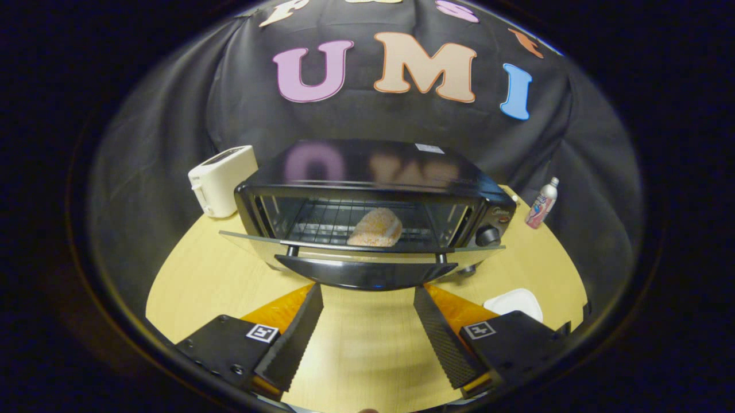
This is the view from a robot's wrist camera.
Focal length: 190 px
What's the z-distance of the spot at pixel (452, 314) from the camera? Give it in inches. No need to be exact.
3

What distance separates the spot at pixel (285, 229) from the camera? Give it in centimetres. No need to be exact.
26

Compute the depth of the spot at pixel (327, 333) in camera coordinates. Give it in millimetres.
211

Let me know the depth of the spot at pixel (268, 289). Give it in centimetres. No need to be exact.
26

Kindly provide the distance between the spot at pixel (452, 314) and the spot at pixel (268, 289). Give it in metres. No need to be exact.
0.29

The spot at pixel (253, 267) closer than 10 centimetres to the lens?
no

